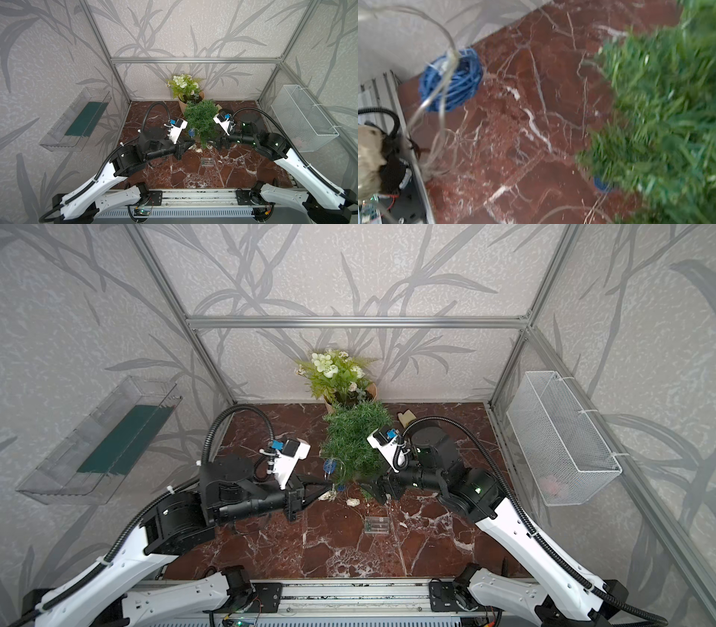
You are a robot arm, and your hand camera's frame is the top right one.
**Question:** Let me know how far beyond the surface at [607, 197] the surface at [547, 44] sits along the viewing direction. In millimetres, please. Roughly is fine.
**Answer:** About 232 millimetres

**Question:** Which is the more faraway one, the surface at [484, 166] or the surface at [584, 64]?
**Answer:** The surface at [584, 64]

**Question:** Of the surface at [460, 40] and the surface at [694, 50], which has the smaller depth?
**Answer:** The surface at [694, 50]

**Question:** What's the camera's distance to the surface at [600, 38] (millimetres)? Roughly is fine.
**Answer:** About 629 millimetres

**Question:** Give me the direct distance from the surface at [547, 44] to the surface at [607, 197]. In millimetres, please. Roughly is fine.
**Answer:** About 381 millimetres

